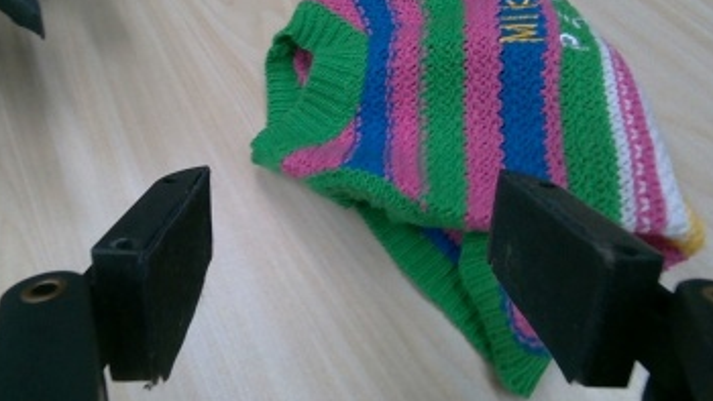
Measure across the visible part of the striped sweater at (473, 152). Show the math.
Real size ≈ 11.7 cm
Opposite edges: (386, 249), (587, 27)
Size in the image = √((587 - 386)² + (249 - 27)²) = 299 px
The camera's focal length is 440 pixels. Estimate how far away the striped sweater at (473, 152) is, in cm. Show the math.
Depth = focal length × real size / size in the image = 440 × 11.7 / 299 = 17.2 cm
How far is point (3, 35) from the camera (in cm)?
30.3
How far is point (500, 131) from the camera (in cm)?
16.4
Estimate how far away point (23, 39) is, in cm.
29.6
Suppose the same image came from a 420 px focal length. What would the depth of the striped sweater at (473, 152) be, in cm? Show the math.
Depth = focal length × real size / size in the image = 420 × 11.7 / 299 = 16.4 cm
